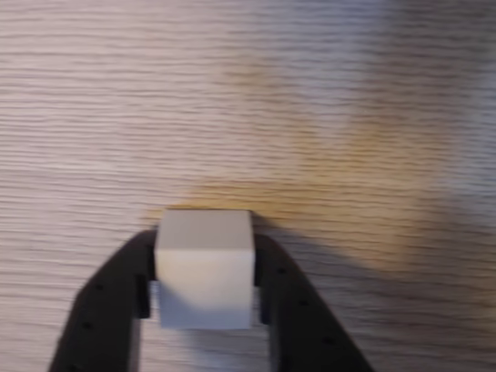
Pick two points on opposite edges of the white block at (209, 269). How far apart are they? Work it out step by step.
True size ≈ 2.8 cm
Opposite edges: (154, 268), (254, 270)
Size in pixels = sqrt((254 - 154)^2 + (270 - 268)^2) = 100 px
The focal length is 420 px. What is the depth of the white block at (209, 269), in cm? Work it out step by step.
Depth = focal length * true size / size in pixels = 420 * 2.8 / 100 = 11.8 cm
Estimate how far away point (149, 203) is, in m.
0.134
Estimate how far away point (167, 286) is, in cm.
11.9
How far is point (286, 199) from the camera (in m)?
0.132
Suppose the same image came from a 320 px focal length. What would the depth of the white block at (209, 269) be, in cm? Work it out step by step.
Depth = focal length * true size / size in pixels = 320 * 2.8 / 100 = 9.0 cm
